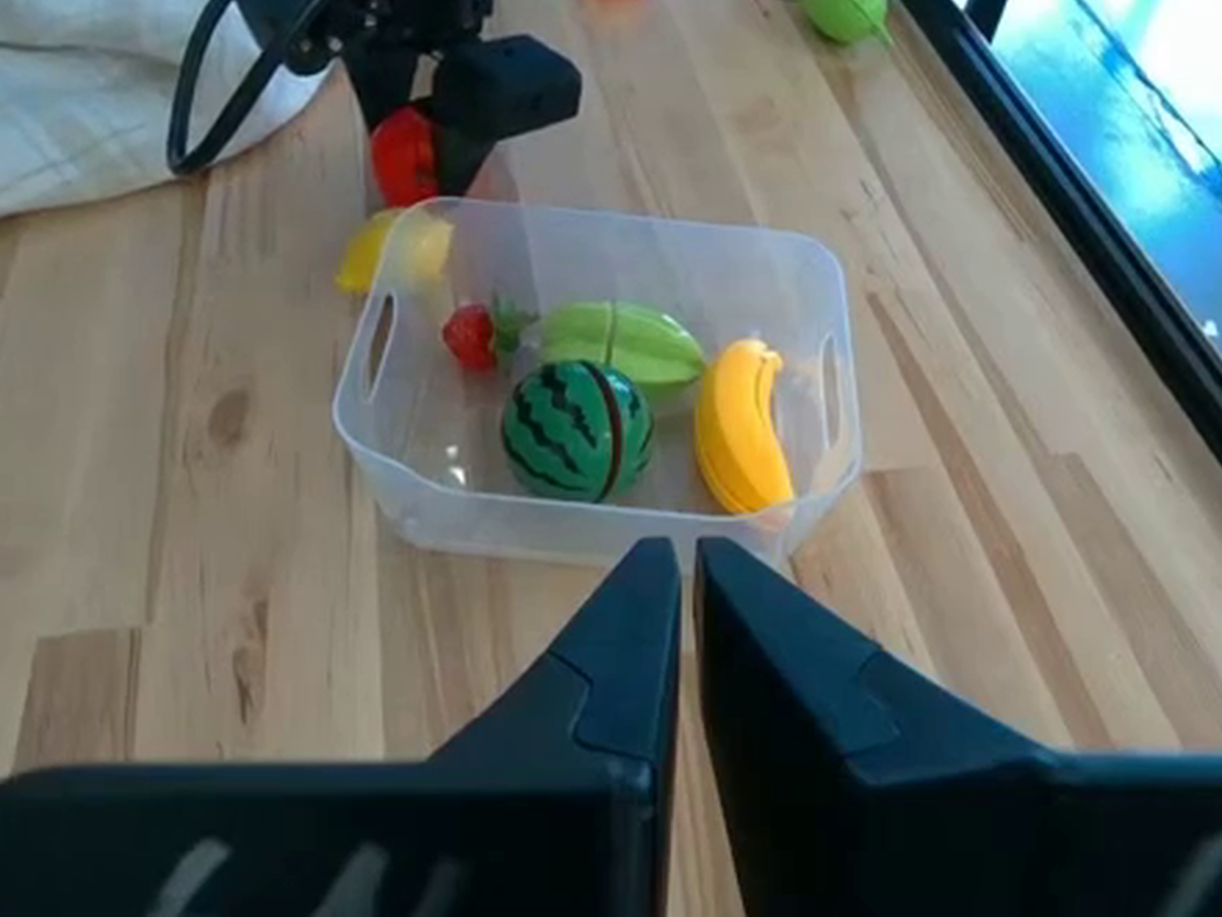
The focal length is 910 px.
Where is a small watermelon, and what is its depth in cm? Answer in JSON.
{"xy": [572, 433], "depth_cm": 38.3}
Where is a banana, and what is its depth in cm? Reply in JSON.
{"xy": [741, 425], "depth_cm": 39.0}
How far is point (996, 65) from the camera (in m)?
0.64
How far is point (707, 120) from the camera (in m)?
0.60
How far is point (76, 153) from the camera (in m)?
0.49
